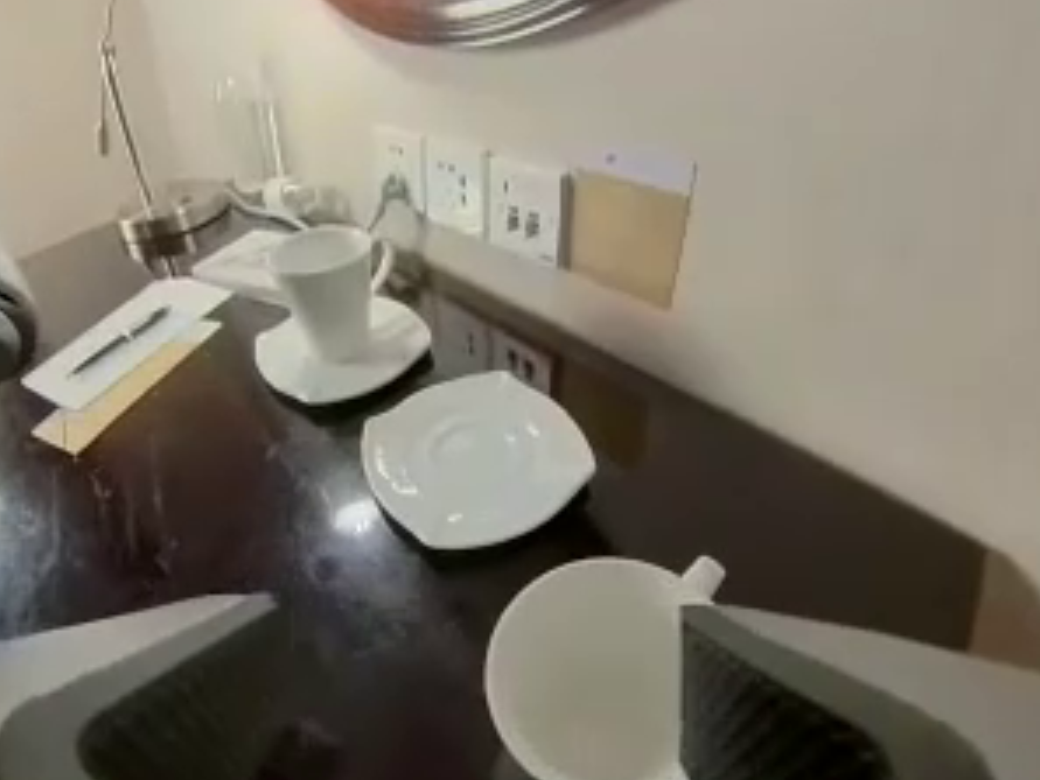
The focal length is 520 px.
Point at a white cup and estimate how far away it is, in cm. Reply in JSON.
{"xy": [323, 274], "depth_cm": 36.9}
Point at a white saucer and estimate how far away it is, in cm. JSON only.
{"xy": [470, 463], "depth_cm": 34.0}
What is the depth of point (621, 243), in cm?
41.1
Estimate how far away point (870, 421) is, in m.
0.310
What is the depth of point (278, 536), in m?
0.302
